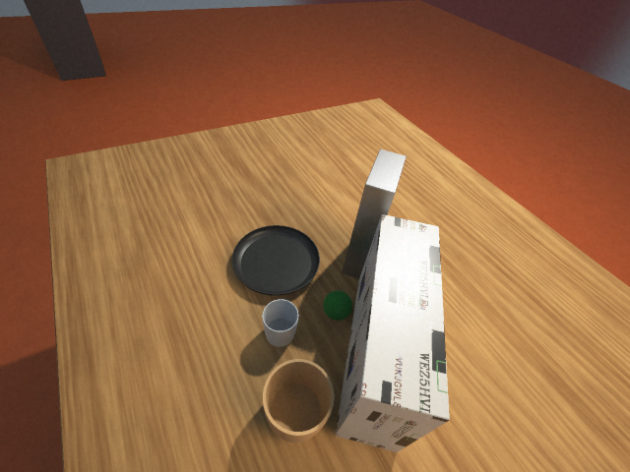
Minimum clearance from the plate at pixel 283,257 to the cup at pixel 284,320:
3.4 cm
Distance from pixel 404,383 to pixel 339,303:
19.6 cm
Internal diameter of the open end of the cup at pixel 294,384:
7.4 cm
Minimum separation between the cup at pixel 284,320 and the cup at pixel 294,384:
4.4 cm
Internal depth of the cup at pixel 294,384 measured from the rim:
6.7 cm
